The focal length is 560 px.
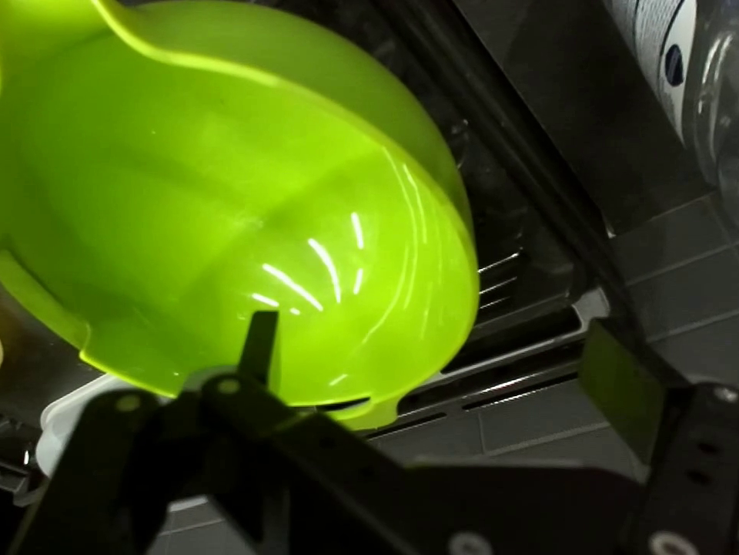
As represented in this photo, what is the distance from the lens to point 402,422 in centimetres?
44.8

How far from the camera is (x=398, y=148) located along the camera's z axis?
0.15m

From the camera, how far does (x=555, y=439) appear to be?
0.39 metres

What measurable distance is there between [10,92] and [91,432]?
0.12 m

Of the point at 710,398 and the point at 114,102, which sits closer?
the point at 710,398

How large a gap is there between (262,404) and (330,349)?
159 millimetres

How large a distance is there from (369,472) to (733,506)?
0.05 meters

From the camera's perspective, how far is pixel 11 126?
177 mm

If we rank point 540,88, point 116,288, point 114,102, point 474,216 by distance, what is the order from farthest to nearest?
1. point 540,88
2. point 474,216
3. point 116,288
4. point 114,102

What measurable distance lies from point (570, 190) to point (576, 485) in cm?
30.3

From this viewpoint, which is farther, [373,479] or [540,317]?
[540,317]

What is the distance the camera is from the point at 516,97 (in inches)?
13.73

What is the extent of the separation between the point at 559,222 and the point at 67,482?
11.41 inches

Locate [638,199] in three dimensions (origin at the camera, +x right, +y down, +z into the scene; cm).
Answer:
(19.0, -5.6, 41.5)

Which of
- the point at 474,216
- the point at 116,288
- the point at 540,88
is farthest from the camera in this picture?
the point at 540,88

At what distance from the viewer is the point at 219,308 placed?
0.912ft

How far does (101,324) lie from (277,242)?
89 mm

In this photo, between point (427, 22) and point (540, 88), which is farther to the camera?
point (540, 88)

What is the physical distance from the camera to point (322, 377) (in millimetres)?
265

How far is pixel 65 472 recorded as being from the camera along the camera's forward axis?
0.09 meters

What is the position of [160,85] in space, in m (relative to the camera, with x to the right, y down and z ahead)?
(-0.077, -0.070, 0.202)

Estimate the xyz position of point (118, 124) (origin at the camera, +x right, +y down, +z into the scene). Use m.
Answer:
(-0.097, -0.059, 0.212)

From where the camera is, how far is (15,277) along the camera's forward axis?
214 mm
